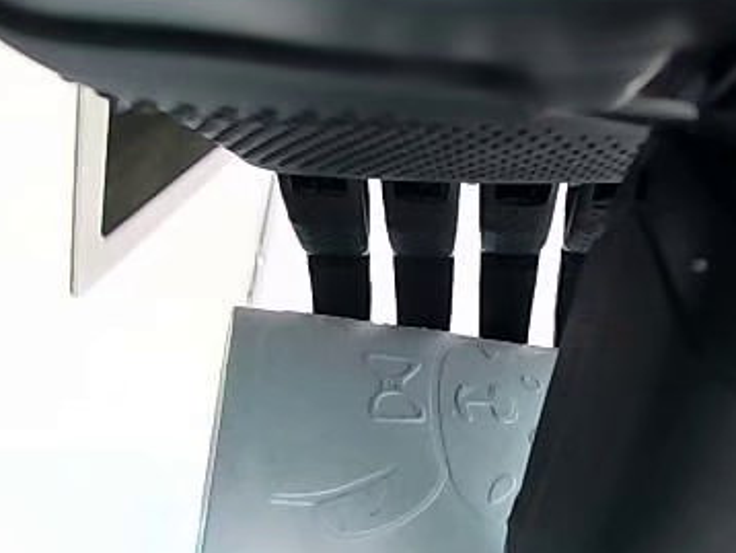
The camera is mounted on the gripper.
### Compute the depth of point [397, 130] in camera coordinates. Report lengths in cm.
8.3cm

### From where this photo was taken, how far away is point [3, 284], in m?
0.256m

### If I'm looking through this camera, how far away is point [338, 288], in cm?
14.0cm

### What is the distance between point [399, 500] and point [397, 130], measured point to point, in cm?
6.4cm

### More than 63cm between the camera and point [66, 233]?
No

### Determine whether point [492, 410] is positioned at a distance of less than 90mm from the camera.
No

